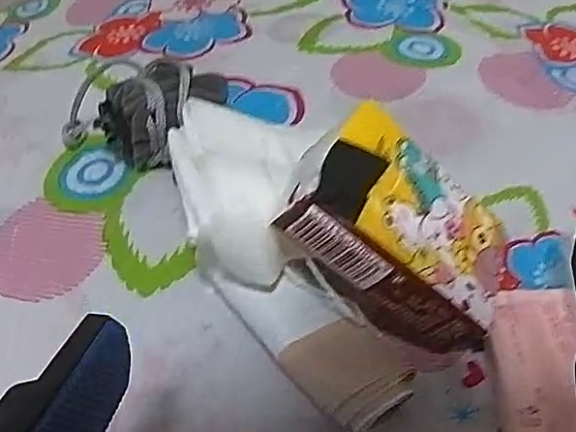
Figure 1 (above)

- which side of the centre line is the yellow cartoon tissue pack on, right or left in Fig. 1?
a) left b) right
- b
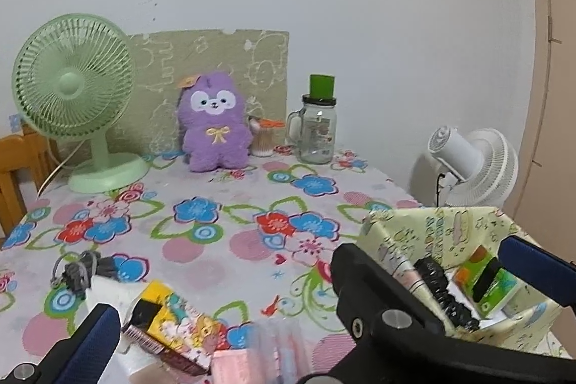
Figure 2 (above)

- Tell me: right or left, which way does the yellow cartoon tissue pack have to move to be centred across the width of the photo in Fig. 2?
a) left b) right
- b
